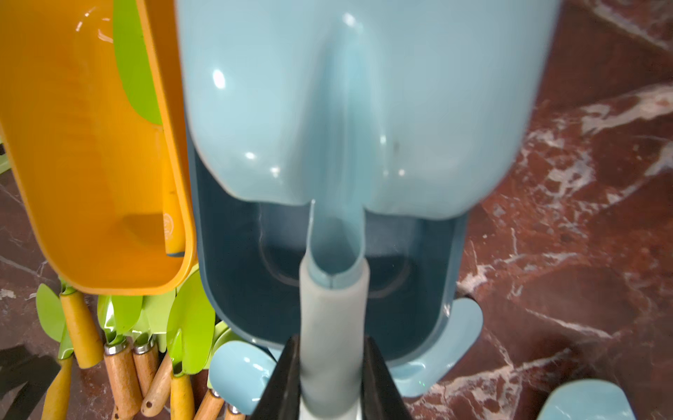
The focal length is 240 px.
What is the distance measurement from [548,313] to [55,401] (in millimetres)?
620

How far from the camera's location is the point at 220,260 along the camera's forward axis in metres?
0.178

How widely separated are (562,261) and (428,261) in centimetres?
10.7

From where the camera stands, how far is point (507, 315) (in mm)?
192

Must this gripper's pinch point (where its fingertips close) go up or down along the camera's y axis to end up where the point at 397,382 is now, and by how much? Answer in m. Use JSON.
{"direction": "down", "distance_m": 0.079}

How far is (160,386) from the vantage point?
0.262 metres

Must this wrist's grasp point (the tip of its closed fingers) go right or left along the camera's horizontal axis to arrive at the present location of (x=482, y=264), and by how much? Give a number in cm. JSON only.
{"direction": "right", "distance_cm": 12.1}

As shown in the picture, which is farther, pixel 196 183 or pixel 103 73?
pixel 103 73

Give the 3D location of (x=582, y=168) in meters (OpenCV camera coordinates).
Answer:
(0.172, -0.027, 0.161)

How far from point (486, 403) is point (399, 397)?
22.2cm

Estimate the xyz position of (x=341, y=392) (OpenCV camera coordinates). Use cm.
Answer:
(0.4, 5.7, 7.9)

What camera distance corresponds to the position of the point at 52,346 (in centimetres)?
34.7

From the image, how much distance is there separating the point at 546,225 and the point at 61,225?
1.340ft

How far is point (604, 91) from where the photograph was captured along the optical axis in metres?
0.151

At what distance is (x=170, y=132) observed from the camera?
0.153 m

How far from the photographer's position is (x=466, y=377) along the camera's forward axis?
0.691ft

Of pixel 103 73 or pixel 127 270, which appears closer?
pixel 127 270

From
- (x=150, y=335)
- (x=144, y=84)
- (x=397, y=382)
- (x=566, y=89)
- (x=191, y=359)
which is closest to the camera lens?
(x=566, y=89)

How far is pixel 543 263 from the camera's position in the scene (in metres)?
0.178

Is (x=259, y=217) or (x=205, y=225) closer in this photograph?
(x=205, y=225)

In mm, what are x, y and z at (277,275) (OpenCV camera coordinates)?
(-50, 57, 222)

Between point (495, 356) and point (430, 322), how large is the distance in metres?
0.114

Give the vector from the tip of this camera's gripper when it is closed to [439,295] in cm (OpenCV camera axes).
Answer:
(6.2, -0.5, 4.1)

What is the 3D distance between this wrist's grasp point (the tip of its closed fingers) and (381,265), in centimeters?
11.7

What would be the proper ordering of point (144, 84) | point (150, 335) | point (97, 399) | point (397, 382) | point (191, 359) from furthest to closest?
point (97, 399) > point (150, 335) > point (191, 359) > point (144, 84) > point (397, 382)

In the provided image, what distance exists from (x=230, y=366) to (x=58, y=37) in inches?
12.99

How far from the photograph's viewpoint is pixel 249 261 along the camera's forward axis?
20.5 cm
